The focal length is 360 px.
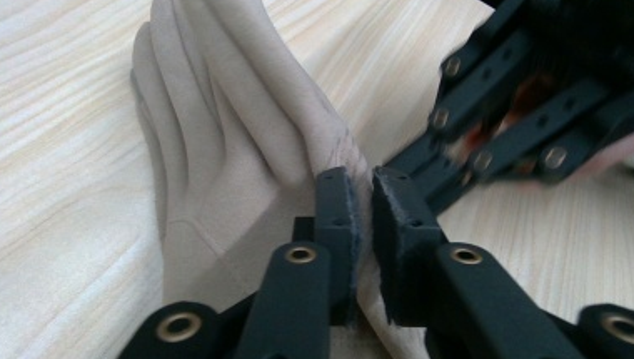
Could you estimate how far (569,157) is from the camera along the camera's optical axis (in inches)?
4.50

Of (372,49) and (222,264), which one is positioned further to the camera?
(372,49)

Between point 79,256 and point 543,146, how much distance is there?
0.558ft

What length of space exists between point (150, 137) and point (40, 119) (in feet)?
0.144

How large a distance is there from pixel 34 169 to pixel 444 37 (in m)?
0.278

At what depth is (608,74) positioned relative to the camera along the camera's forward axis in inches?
4.55

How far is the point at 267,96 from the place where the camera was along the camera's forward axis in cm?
13.1

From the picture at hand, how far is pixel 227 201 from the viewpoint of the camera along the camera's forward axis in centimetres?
13.0

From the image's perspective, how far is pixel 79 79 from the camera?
173mm

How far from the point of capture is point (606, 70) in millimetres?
115

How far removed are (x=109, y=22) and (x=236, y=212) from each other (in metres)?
0.145

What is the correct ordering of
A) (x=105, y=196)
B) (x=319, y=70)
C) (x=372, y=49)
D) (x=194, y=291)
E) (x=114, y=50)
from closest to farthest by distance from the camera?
(x=194, y=291) → (x=105, y=196) → (x=114, y=50) → (x=319, y=70) → (x=372, y=49)

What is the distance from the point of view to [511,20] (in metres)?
0.136

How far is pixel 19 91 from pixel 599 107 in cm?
22.9

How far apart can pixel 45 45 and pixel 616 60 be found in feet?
0.782

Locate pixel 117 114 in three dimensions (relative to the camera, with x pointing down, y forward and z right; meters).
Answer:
(-0.030, 0.168, -0.092)

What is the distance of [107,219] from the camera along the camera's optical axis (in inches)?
5.62

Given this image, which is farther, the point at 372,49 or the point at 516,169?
the point at 372,49

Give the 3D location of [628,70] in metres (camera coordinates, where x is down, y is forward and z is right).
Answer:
(-0.034, 0.110, 0.098)

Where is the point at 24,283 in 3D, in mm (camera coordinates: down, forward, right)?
(35, 125, -99)

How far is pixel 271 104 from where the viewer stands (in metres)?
0.130

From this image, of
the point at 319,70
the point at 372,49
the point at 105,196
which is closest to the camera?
the point at 105,196

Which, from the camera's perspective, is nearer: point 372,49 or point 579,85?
point 579,85
